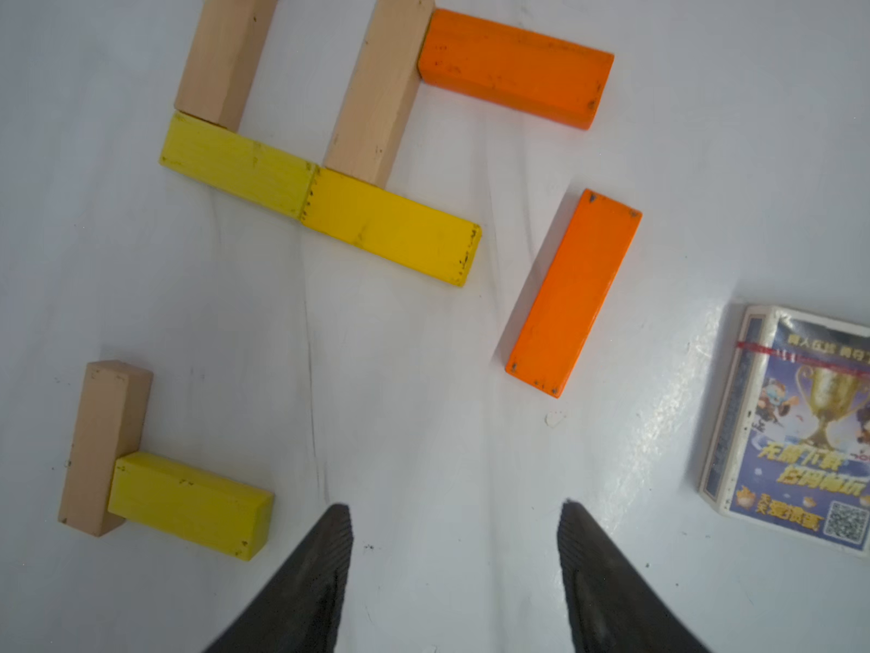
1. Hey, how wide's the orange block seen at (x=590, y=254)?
It's about 28 millimeters across.
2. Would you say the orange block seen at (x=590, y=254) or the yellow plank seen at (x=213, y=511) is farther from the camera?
Looks like the yellow plank.
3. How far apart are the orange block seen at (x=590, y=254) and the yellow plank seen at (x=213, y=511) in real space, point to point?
Around 230 millimeters.
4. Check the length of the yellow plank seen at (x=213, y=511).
Maybe 91 millimeters.
